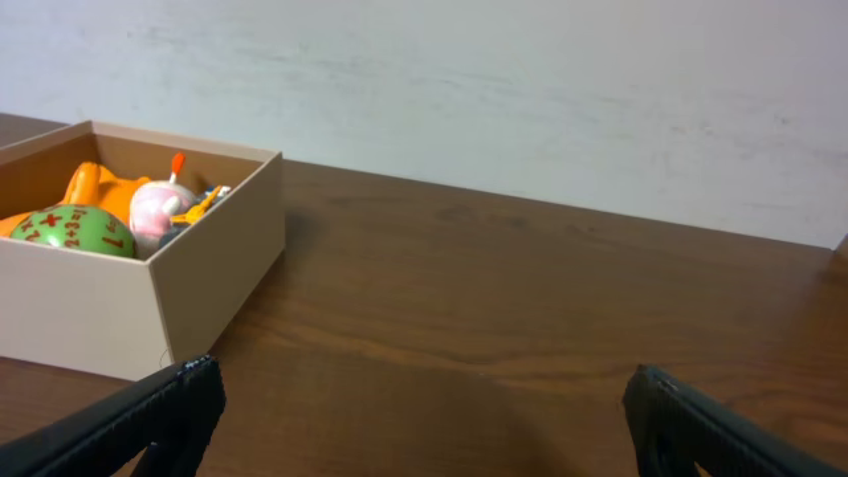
- What is the projected distance from the fingertips to the green ball near x=81, y=227 along the approach direction? [inches]
- around 6.7 inches
- In a straight line, how far is the orange soft toy near x=104, y=191 from the fingertips? [inches]
- around 15.2 inches
- Is the green ball near x=81, y=227 left or right of the gripper, and by how much? [inches]
- 8.4 inches to the left
